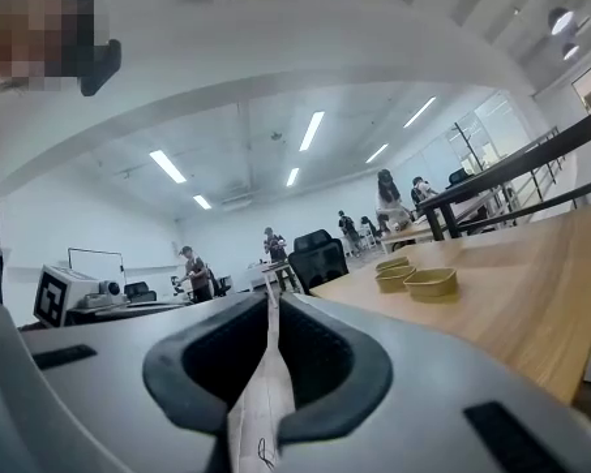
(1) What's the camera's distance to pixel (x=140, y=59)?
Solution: 0.85 meters
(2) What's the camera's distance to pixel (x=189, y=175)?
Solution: 4.23 meters
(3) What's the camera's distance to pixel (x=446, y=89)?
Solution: 3.43 meters
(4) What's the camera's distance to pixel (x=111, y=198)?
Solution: 3.01 meters
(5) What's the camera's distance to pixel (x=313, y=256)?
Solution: 1.84 meters
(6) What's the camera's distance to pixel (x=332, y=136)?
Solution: 5.06 meters
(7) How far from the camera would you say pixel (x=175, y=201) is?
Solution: 5.11 meters
